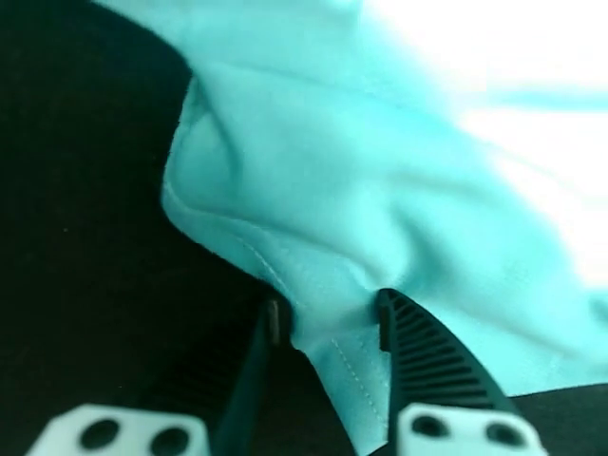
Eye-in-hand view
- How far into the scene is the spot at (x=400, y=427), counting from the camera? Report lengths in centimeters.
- 7.4 centimeters.
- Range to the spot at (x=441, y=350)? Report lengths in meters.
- 0.096 meters.
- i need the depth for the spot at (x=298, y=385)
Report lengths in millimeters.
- 139 millimeters.
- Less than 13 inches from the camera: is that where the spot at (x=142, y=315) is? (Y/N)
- Y.
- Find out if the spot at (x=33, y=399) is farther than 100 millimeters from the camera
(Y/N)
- Y.
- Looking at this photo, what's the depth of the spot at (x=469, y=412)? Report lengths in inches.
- 3.0 inches.
